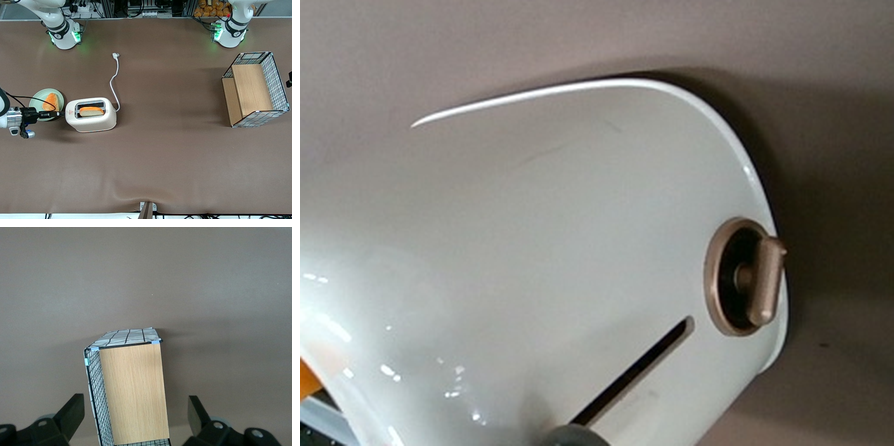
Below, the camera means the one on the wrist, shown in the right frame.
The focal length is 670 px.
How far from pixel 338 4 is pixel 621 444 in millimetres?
320

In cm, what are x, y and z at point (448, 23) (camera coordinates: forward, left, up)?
(33.3, 7.4, 9.9)

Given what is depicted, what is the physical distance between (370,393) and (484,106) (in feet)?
0.568

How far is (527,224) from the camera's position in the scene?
0.181 meters

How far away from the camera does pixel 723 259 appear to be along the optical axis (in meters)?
0.217

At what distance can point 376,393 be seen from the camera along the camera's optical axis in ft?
0.519

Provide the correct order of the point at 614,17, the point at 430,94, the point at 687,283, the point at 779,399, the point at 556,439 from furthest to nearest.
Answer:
the point at 430,94 → the point at 779,399 → the point at 614,17 → the point at 687,283 → the point at 556,439

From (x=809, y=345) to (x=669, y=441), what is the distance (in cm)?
9.8

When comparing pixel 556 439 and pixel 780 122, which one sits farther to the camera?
pixel 780 122

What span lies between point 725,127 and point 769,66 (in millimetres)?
26

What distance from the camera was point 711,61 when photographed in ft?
0.812

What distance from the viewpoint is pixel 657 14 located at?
0.253 m

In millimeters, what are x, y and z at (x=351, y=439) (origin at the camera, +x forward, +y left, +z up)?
(206, 78, -69)

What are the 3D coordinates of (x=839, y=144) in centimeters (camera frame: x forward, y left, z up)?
(23.0, -8.2, 2.6)

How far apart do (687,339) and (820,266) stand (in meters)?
0.077

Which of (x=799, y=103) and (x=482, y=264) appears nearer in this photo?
(x=482, y=264)

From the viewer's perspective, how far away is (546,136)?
216mm

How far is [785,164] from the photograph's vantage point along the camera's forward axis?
0.246 m

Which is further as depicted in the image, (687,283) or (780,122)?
(780,122)

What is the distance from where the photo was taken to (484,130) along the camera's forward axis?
0.237 m

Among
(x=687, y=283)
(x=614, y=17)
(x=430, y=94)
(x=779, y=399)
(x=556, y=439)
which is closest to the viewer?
(x=556, y=439)

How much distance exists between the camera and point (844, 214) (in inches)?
9.45

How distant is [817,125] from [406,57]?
234 mm
